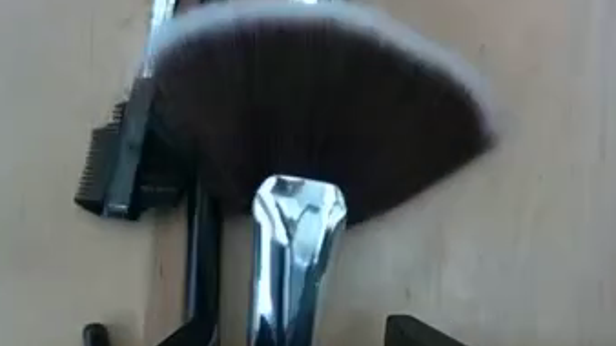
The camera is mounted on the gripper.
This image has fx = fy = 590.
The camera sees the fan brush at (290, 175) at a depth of 11.4 cm.
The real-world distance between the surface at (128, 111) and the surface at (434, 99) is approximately 6.1 cm.
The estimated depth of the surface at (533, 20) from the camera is 13.4 cm.
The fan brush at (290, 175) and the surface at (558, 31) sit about 6.6 cm from each other.
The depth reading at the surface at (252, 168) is 11.3 cm.
